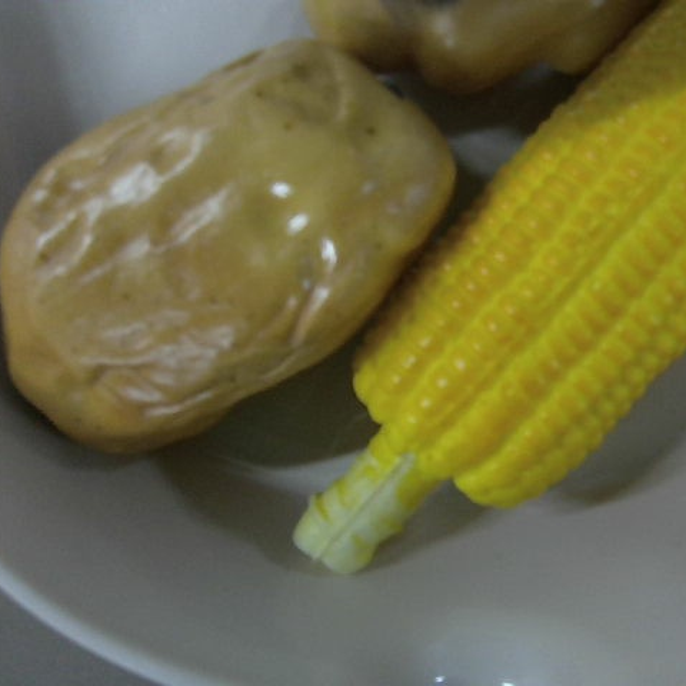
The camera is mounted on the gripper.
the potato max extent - 91 mm
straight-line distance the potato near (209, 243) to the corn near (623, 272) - 75 mm
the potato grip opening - 57 mm
